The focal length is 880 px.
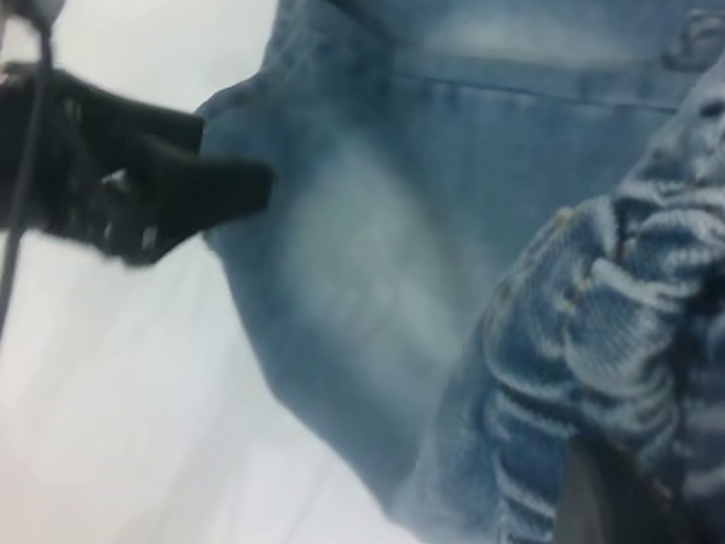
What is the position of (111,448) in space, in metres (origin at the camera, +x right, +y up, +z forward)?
(-0.172, -0.121, 0.603)

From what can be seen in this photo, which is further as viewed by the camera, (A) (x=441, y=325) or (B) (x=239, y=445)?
(B) (x=239, y=445)

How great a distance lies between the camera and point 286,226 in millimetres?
429

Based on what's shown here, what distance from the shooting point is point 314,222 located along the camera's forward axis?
42.1 cm

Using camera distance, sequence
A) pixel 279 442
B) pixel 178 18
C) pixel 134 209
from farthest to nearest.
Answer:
pixel 178 18
pixel 279 442
pixel 134 209

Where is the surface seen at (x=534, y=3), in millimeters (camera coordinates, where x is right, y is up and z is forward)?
(71, 111, 373)

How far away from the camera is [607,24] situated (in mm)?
346

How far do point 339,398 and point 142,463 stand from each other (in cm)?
22.3

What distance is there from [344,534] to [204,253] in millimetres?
208

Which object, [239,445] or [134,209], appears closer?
[134,209]

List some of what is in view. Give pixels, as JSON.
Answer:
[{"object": "gathered elastic waistband", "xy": [644, 324]}]

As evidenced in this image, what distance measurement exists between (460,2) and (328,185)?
4.01 inches

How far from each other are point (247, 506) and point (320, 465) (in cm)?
6.6

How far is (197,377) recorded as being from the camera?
1.749ft

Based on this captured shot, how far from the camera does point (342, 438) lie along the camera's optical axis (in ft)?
1.315

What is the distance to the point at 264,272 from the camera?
434 millimetres

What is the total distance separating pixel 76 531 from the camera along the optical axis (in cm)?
62.5

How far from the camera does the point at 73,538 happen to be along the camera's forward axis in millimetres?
627
